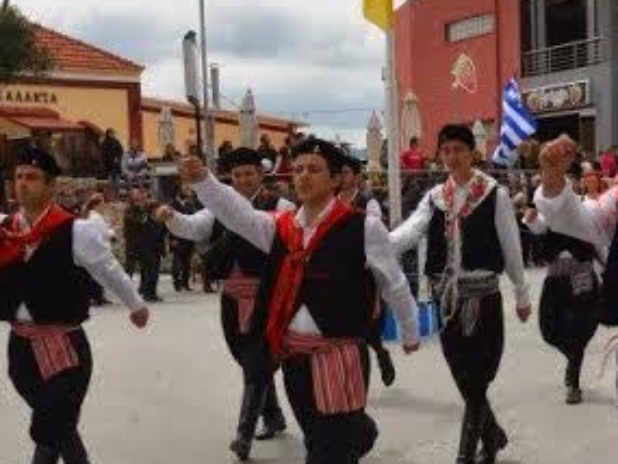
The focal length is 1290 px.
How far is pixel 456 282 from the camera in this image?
7.17 m

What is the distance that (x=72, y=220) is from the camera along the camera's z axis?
20.7ft

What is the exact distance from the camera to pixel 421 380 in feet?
34.7

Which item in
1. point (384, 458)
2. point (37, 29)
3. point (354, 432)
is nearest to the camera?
point (354, 432)

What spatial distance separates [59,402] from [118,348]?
7.13m

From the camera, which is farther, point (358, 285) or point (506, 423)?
point (506, 423)

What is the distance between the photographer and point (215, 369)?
11.6m

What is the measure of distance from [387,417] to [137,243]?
37.8 feet

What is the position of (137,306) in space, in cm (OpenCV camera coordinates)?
(-86, 38, 654)

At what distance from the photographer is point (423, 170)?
2383 cm

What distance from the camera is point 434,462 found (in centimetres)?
754

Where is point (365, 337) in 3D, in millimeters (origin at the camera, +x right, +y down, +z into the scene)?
(236, 439, 5368)

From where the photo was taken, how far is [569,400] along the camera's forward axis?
9.29m

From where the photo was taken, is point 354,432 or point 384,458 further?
point 384,458

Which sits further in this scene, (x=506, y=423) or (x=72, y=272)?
(x=506, y=423)

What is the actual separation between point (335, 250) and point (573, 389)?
463 centimetres

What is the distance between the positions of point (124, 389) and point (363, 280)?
5702 mm

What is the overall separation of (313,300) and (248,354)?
2889 mm

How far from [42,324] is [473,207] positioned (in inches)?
99.4

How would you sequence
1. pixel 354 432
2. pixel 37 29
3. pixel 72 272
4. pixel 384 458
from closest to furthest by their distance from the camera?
pixel 354 432 → pixel 72 272 → pixel 384 458 → pixel 37 29

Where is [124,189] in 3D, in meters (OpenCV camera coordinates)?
(-3.12, -0.70, 22.18)

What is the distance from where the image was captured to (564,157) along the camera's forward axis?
18.0 feet

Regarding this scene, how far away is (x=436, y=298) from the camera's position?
7.44m
